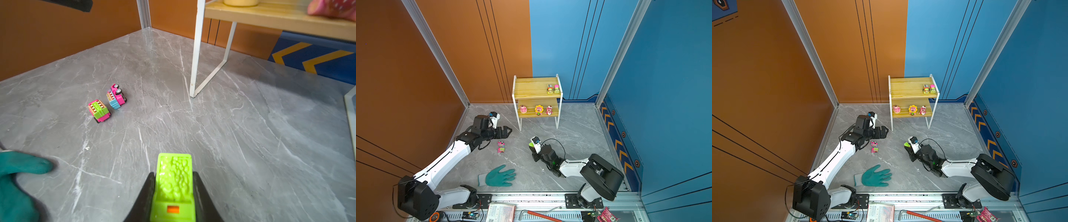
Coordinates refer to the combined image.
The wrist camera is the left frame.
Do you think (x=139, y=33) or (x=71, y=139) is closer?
(x=71, y=139)

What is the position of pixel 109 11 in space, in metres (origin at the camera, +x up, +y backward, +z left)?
(0.391, -0.543, 0.279)

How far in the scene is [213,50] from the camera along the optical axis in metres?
0.461

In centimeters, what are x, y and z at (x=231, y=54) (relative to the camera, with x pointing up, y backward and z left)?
(17.4, -43.6, -20.2)

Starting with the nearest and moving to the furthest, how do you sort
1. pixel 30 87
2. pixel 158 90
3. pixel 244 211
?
1. pixel 244 211
2. pixel 158 90
3. pixel 30 87

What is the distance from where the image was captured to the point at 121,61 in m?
0.418

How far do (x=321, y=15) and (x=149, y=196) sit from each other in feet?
0.756

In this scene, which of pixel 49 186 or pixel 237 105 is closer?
pixel 49 186

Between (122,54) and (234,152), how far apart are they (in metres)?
0.458

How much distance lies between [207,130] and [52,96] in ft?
1.242

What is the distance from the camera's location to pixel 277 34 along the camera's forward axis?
387mm

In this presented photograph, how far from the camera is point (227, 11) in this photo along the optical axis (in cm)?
16.7

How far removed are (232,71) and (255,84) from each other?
0.071 meters

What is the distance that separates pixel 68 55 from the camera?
46.9 cm

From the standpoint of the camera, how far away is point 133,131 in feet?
0.780

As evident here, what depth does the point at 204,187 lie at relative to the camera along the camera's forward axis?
0.071m

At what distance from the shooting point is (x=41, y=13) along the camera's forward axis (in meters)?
0.391
